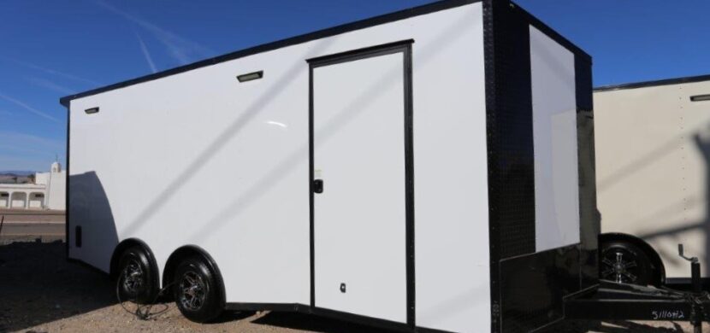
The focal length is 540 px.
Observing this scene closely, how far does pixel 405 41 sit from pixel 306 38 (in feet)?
3.04

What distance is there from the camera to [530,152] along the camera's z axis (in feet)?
11.9

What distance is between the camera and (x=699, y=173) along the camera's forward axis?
573 cm

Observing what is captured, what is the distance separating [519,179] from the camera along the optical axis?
3502 mm

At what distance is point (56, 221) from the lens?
17.5m

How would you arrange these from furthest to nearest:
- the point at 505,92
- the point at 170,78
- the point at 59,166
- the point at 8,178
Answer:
the point at 8,178 > the point at 59,166 > the point at 170,78 > the point at 505,92

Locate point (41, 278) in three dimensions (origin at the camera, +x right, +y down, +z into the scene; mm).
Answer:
(-4281, 1536, 7391)

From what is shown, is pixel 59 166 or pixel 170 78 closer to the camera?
pixel 170 78

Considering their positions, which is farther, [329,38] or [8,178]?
[8,178]

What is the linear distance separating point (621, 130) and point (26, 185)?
86.0 feet

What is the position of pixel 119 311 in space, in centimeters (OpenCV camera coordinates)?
(-244, 150, 561)

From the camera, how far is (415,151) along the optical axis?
3.59 m

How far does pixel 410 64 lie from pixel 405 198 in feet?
2.96

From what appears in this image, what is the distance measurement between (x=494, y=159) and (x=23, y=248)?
391 inches

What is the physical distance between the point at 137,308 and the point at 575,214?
169 inches

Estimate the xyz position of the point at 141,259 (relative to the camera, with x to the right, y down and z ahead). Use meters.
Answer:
(-2.16, 0.95, 5.48)

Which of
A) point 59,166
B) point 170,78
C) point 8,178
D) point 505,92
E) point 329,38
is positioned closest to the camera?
point 505,92

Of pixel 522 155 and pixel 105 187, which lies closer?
pixel 522 155

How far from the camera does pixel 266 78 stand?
4.52 m

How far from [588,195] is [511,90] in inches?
56.0

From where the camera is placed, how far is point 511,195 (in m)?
3.41

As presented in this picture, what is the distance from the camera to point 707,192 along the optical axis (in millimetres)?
5688

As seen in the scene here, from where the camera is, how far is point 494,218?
3289 mm
